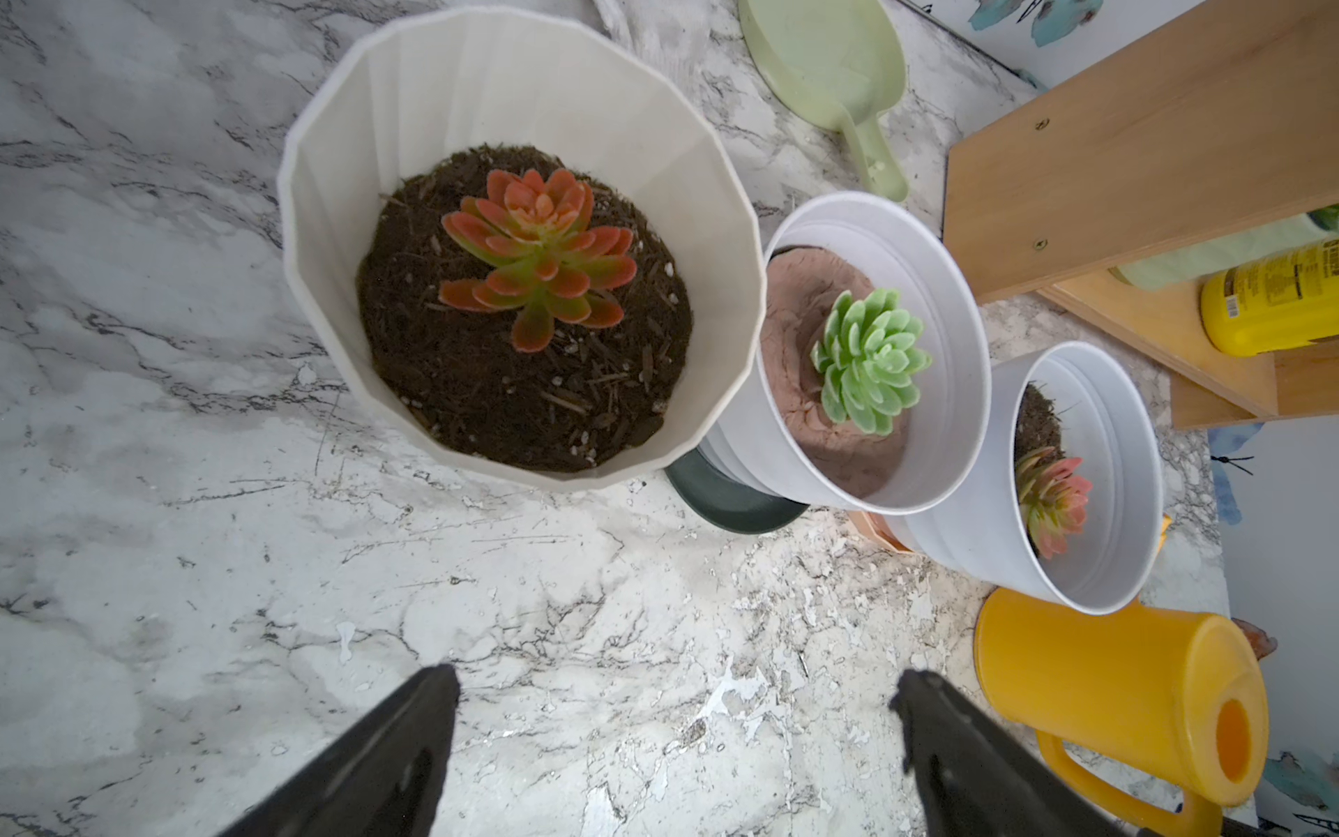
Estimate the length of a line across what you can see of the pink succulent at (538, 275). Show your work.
Physical size ≈ 5.7 cm
Edge pixels: (538, 173), (538, 351)
Apparent size = 351 - 173 = 178 px
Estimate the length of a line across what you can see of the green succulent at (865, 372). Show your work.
Physical size ≈ 5.9 cm
Edge pixels: (850, 420), (893, 290)
Apparent size = sqrt((893 - 850)^2 + (420 - 290)^2) = 137 px
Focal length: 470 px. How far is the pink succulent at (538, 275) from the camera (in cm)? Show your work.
Depth = focal length * physical size / apparent size = 470 * 5.7 / 178 = 15.1 cm
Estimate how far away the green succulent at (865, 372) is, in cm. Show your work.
Depth = focal length * physical size / apparent size = 470 * 5.9 / 137 = 20.2 cm
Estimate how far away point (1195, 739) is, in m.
0.245
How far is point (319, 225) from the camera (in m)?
0.127
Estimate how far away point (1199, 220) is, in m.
0.270
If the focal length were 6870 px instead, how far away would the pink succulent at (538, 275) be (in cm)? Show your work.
Depth = focal length * physical size / apparent size = 6870 * 5.7 / 178 = 220.0 cm
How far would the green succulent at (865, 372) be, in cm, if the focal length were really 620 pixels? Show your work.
Depth = focal length * physical size / apparent size = 620 * 5.9 / 137 = 26.7 cm
